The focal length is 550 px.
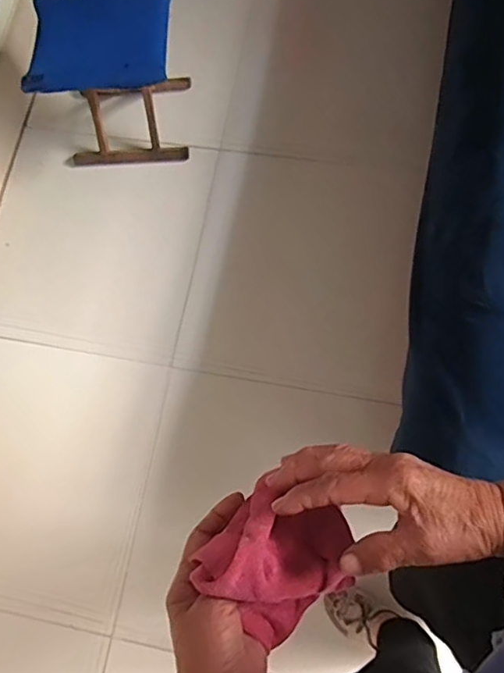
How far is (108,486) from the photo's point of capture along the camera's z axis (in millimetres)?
1523

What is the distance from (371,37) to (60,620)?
5.489 ft

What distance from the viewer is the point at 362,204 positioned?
132.4cm

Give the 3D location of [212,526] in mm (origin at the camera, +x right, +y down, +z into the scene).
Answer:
(-30, 145, 421)

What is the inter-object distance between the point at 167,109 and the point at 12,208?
0.508 meters

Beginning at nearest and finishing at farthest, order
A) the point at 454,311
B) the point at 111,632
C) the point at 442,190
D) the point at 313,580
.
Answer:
the point at 313,580 < the point at 454,311 < the point at 442,190 < the point at 111,632

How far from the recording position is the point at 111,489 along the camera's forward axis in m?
1.525

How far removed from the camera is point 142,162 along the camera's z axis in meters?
1.483

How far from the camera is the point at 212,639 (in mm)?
361

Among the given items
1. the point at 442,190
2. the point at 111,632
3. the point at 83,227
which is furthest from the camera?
the point at 83,227

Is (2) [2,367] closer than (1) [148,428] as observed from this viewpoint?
Yes

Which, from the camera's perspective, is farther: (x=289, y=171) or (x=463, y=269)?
(x=289, y=171)

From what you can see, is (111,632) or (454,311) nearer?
(454,311)

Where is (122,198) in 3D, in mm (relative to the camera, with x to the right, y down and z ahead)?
(-358, -379, 1520)

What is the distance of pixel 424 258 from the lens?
1003 mm

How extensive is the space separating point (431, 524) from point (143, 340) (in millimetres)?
1104

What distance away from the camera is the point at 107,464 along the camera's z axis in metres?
1.535

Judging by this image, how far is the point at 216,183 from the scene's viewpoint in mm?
1453

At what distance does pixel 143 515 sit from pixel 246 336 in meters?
0.490

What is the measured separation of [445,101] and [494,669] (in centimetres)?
109.1

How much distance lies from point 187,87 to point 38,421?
3.298ft

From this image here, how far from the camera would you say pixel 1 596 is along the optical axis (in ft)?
4.228

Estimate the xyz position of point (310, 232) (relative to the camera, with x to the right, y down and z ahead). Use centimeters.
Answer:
(14.5, -25.6, 136.4)
